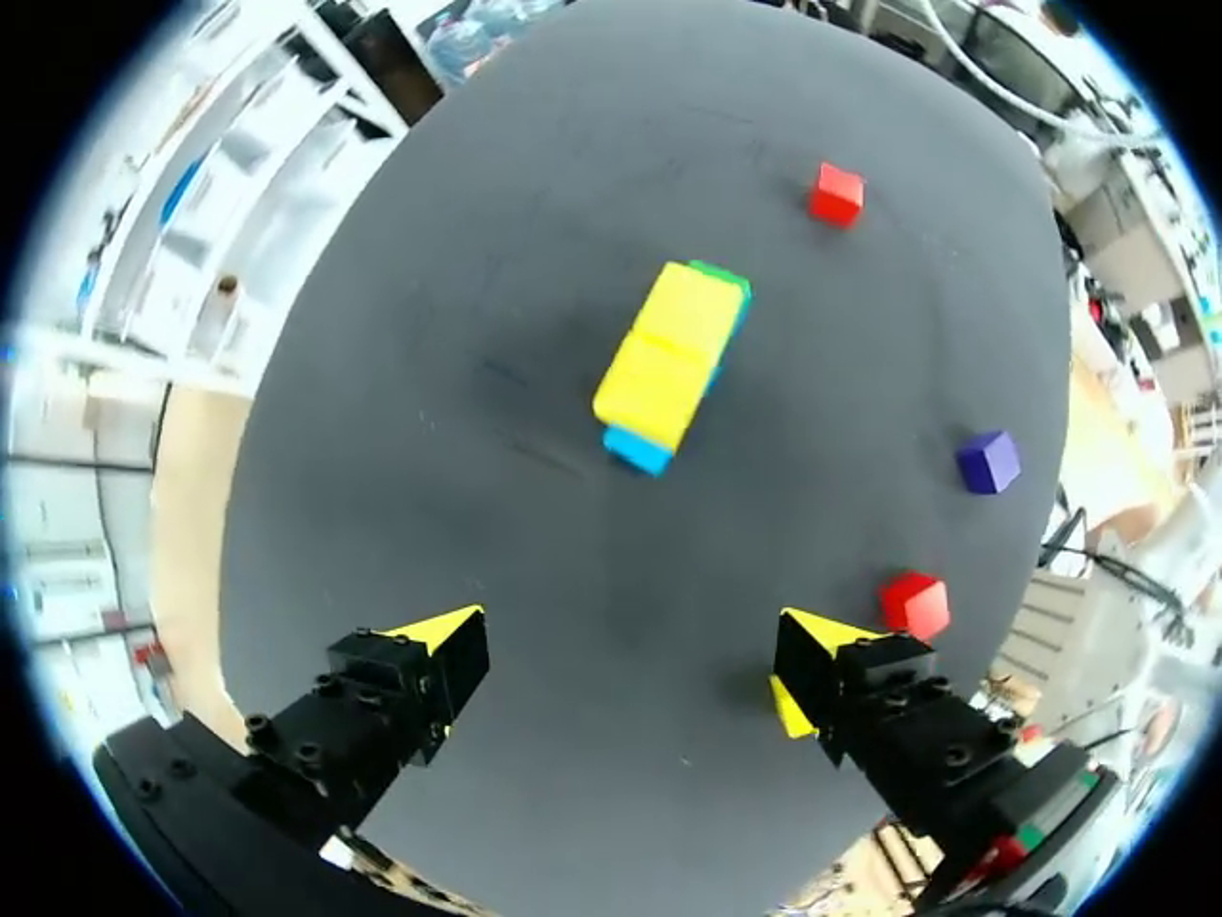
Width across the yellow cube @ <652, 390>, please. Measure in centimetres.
About 3.2 centimetres

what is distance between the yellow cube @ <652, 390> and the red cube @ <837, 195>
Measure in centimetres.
About 19.8 centimetres

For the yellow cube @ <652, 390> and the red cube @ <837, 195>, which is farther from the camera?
The red cube

